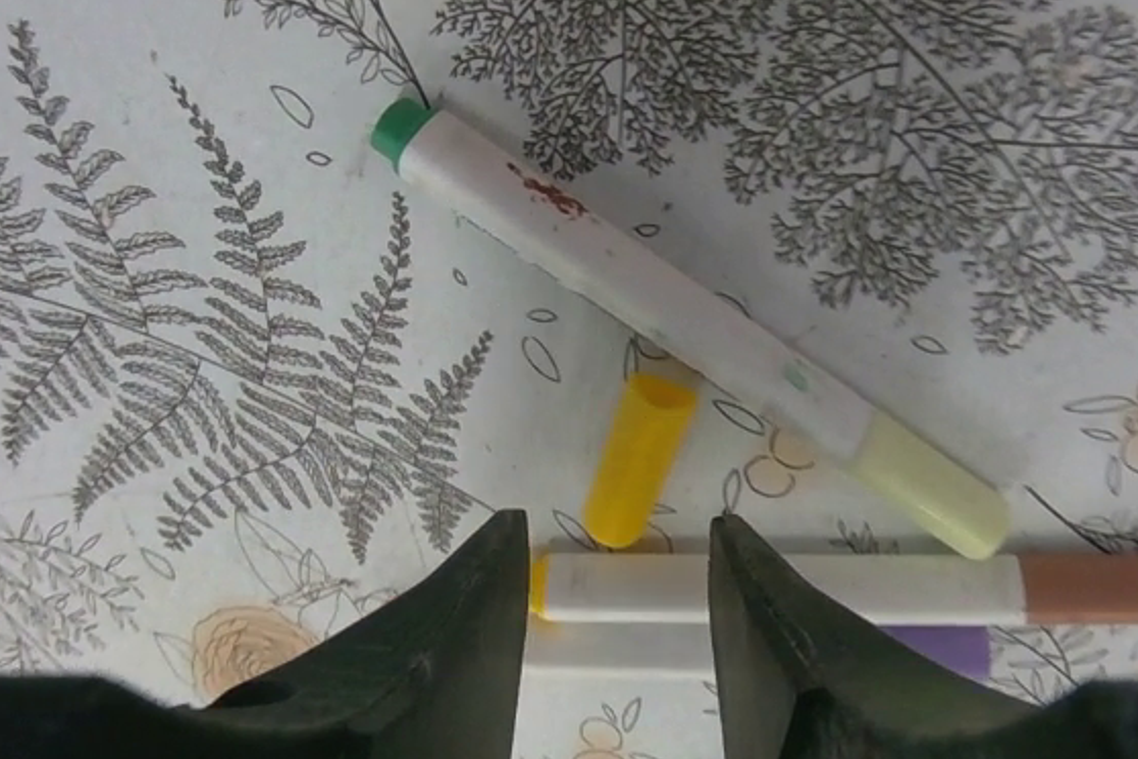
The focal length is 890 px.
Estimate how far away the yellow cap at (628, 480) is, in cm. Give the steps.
Real size ~ 3.3 cm
Edge pixels: (604, 545), (667, 379)
Apparent size = sqrt((667 - 604)**2 + (545 - 379)**2) = 178 px
Distance from the camera = focal length * real size / apparent size = 890 * 3.3 / 178 = 16.5 cm
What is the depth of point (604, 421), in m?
0.163
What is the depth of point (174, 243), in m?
0.163
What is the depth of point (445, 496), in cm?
17.6
